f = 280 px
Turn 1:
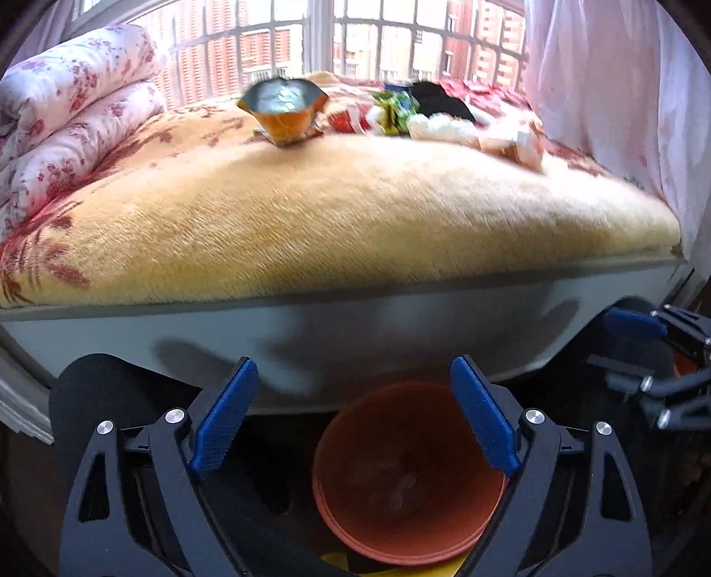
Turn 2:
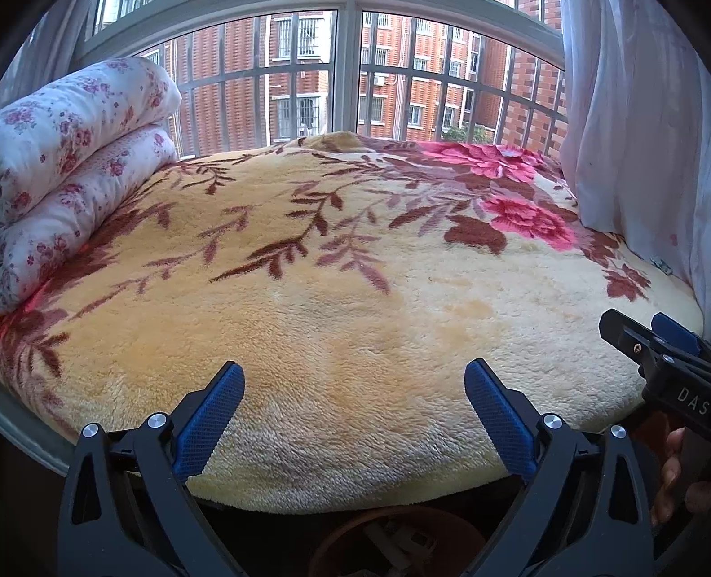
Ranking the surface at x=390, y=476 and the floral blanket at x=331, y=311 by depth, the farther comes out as the floral blanket at x=331, y=311.
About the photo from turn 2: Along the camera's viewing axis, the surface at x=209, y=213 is 335 millimetres out.
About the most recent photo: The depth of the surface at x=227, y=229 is 310 millimetres.
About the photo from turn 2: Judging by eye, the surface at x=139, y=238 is 301 millimetres from the camera.
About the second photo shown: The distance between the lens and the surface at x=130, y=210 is 350 millimetres.
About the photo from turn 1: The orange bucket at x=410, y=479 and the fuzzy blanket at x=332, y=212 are 476 millimetres apart.
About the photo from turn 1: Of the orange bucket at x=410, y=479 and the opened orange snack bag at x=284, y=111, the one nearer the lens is the opened orange snack bag.
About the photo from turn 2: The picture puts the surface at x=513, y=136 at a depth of 730 millimetres.
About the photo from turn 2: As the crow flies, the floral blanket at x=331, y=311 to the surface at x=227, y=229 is 195 millimetres.
